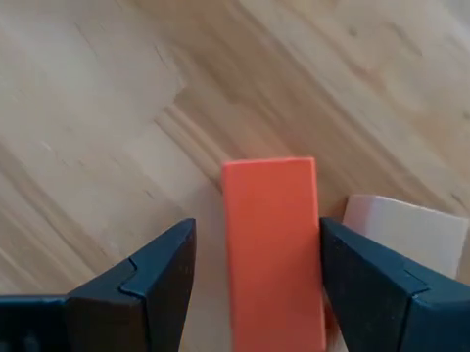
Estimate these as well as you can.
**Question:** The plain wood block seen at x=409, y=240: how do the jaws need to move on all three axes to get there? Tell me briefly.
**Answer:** 5.2cm right, 0.3cm down and 0.1cm back.

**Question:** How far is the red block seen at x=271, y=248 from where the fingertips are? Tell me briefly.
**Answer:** Something like 1.1cm.

